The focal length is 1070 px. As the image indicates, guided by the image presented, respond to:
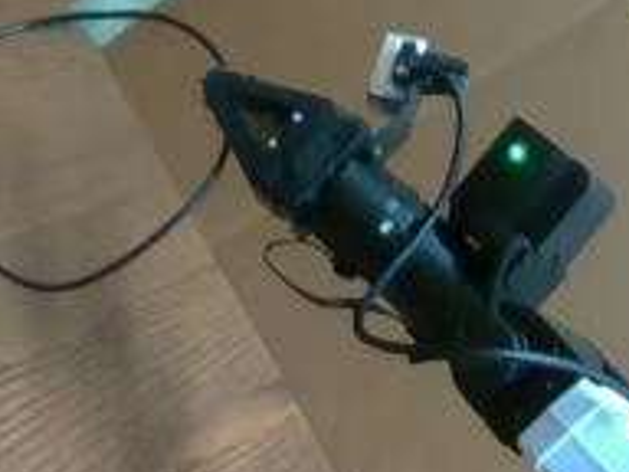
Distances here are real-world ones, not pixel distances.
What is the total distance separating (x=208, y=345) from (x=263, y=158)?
0.340m

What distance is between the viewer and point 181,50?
985 millimetres

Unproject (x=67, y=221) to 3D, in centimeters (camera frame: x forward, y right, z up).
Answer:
(83.8, -19.9, 1.2)

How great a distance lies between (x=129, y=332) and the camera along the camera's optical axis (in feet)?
2.743

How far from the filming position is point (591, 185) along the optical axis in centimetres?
58.4

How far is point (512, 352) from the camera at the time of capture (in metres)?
0.549

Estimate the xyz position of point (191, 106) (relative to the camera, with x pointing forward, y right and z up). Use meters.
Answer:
(0.989, -0.116, 0.119)

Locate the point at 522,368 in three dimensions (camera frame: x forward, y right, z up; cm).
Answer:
(54.7, 10.1, -6.7)

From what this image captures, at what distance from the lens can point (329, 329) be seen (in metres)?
0.984

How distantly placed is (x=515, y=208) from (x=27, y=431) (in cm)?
34.4

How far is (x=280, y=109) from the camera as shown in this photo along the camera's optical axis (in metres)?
0.633

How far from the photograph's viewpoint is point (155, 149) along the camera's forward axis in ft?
3.309

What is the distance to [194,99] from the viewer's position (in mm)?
988

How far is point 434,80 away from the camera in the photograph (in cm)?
63.2
